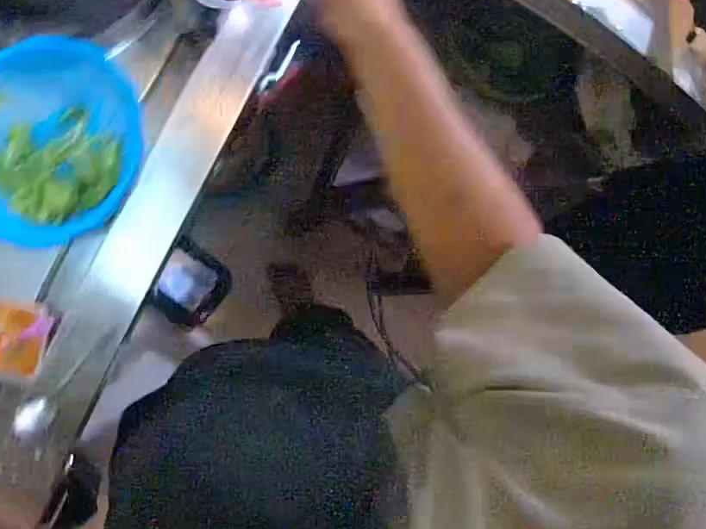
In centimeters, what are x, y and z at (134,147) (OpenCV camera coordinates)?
(-23.0, -12.2, 51.8)

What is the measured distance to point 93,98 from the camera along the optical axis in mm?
573

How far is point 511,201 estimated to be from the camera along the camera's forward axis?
0.383 metres

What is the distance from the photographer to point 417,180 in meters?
0.400

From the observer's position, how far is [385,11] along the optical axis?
0.370 m

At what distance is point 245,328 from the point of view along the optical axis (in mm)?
1265

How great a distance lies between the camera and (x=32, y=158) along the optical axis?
548mm

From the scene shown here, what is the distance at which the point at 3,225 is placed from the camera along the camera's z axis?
0.480 metres

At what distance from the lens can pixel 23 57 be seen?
0.501 metres

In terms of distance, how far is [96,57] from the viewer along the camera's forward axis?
0.558 metres
